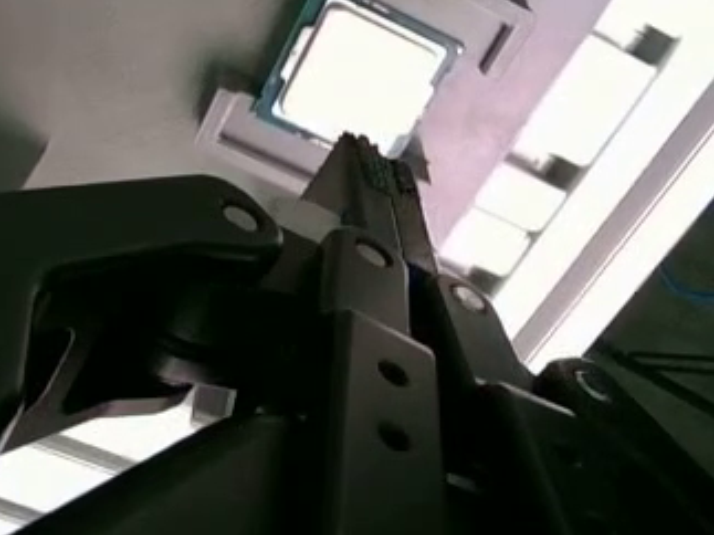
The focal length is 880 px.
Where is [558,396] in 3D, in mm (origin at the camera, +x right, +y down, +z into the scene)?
(27, 17, 119)

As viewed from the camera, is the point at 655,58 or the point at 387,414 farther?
the point at 655,58

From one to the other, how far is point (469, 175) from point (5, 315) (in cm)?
16.8

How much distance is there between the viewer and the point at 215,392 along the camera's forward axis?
114 millimetres

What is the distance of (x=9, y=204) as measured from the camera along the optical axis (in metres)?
0.10

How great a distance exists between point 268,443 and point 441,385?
34 millimetres

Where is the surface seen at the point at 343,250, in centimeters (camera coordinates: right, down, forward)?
(-0.2, -0.2, 12.0)

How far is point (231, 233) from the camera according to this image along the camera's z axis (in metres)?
0.11

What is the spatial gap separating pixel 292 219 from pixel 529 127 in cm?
11.5

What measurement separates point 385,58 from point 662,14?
72mm

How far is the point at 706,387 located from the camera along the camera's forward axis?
4.449 ft

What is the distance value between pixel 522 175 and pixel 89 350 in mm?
162

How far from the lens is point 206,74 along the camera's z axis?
8.46 inches

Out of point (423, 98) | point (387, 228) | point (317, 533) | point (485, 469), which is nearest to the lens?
point (317, 533)

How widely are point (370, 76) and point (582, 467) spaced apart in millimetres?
128

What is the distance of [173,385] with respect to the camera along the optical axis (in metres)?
0.11

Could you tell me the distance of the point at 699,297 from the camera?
132.0 cm

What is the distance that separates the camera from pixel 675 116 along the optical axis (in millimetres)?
234

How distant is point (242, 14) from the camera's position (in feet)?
0.68

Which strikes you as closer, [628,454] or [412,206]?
[628,454]

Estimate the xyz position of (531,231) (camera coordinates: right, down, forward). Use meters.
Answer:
(0.049, -0.010, 0.252)

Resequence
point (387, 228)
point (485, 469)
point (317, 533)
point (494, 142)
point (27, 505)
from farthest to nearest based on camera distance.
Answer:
point (27, 505) → point (494, 142) → point (387, 228) → point (485, 469) → point (317, 533)

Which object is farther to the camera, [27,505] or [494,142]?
[27,505]
